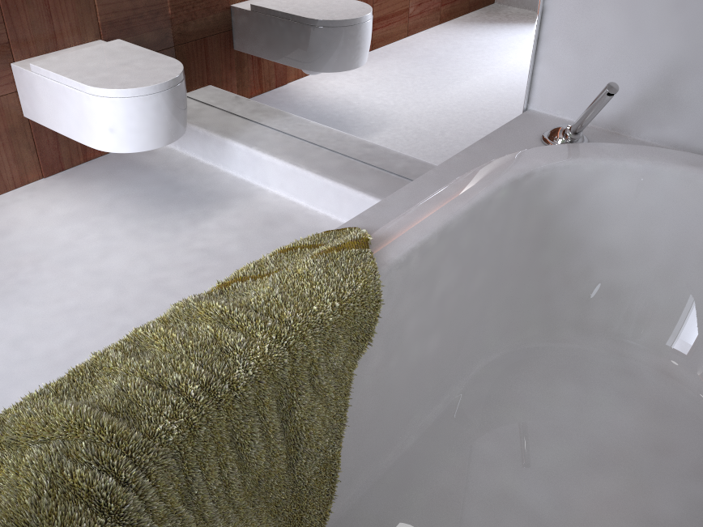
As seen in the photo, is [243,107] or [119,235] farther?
[243,107]

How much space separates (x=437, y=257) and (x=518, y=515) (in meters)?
0.49

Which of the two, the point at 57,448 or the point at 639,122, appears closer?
the point at 57,448

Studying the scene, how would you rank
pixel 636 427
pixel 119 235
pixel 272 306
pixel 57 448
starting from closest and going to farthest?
pixel 57 448
pixel 272 306
pixel 636 427
pixel 119 235

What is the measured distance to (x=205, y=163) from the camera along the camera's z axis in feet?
8.52

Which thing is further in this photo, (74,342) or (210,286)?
(210,286)

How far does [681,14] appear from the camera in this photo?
5.12ft

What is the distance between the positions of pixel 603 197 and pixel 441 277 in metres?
0.49

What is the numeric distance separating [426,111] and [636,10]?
645 millimetres

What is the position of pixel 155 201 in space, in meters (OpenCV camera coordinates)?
(-0.65, -0.21, 2.36)

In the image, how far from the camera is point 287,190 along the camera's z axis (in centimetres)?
238

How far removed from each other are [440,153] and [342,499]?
44.8 inches

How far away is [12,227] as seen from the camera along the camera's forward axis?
2216 millimetres

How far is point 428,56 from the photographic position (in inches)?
78.5

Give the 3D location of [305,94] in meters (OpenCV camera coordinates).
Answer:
(-0.15, -0.56, 2.36)

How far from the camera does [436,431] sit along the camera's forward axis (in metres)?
1.46

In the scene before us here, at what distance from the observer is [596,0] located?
166 centimetres

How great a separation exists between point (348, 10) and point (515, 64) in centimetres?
55

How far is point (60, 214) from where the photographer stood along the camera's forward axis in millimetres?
2282

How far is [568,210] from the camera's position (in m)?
1.62

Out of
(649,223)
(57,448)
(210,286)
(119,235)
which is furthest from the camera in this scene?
(119,235)

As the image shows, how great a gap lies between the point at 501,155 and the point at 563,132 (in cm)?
16

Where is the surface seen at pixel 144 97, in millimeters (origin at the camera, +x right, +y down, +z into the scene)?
(-586, -471, 2031)
